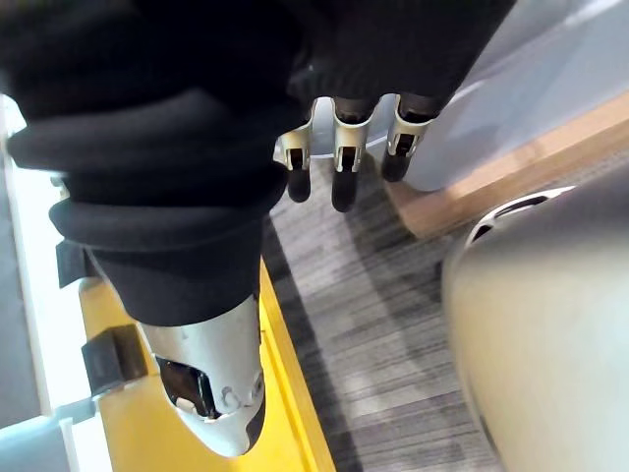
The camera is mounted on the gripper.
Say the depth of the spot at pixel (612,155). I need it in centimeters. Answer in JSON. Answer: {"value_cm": 46.4}
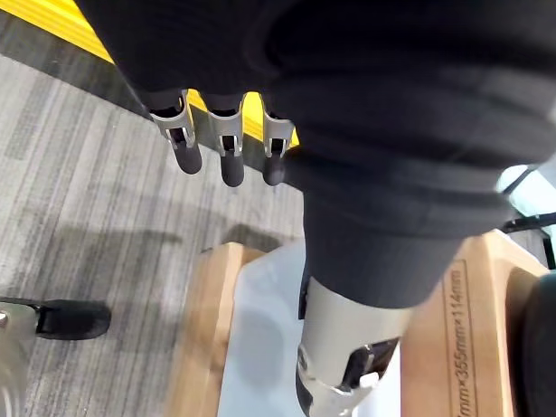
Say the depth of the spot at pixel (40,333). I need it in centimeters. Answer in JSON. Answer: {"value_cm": 43.4}
